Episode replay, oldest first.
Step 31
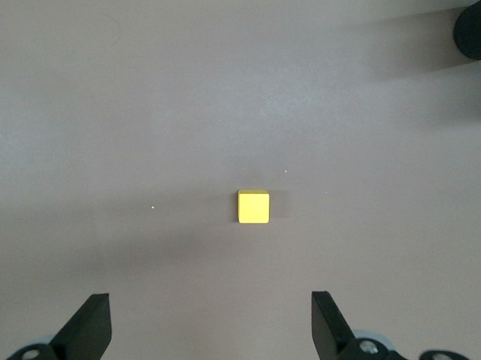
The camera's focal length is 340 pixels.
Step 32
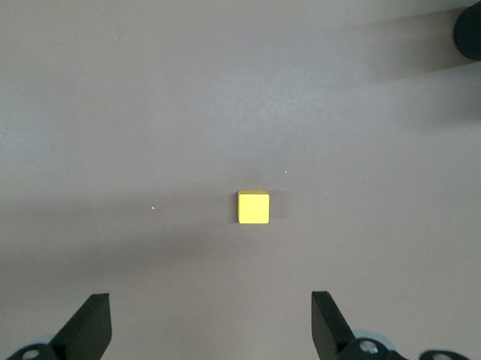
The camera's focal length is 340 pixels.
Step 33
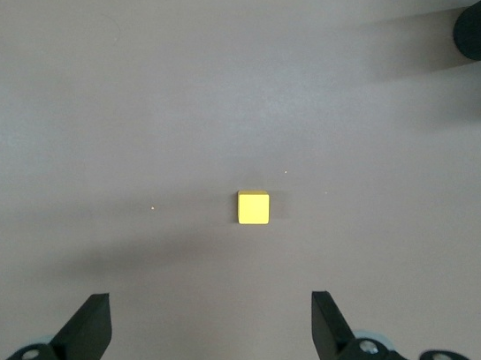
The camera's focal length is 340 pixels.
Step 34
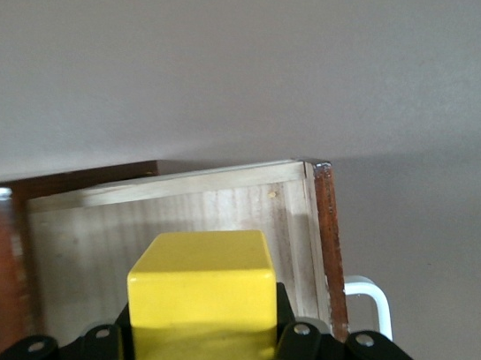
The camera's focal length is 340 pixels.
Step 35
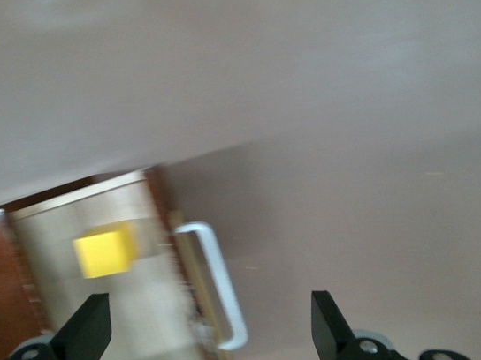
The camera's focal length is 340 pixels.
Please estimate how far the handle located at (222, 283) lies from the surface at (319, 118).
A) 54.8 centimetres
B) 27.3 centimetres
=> B)
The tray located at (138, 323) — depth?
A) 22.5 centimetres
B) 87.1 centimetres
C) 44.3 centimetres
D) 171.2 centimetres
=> C)
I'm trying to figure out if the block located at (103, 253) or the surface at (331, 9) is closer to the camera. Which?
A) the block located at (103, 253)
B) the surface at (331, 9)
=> A)
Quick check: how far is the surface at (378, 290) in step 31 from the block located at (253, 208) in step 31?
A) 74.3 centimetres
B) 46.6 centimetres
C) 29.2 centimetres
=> C)
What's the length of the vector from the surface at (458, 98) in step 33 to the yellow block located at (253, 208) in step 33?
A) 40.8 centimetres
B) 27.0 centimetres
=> A)
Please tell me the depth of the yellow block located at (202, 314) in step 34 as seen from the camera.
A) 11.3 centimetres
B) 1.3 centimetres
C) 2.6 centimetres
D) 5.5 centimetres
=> A)
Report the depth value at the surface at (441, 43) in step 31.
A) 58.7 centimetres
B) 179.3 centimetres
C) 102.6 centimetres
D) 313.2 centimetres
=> A)
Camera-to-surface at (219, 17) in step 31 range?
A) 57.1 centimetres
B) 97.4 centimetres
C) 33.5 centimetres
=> A)
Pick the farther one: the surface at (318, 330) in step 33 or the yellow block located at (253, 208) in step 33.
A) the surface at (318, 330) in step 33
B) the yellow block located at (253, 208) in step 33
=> B)
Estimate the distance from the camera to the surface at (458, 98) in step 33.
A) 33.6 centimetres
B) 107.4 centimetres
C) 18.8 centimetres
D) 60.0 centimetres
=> D)
